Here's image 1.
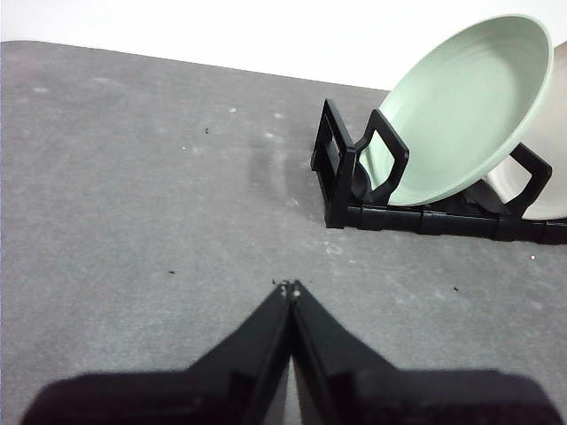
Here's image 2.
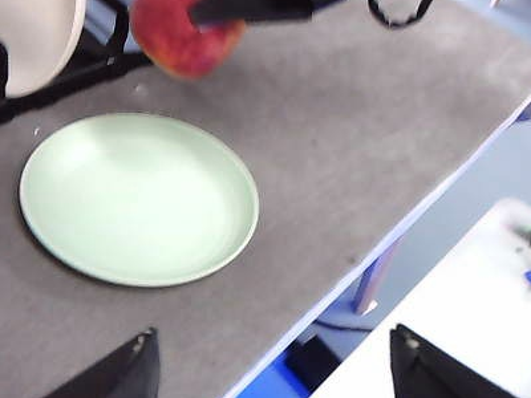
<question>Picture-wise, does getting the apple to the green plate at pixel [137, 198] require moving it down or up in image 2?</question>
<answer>down</answer>
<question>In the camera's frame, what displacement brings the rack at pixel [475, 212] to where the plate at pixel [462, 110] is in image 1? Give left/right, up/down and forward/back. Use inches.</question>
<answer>left: 0.8 inches, up: 3.8 inches, back: 0.7 inches</answer>
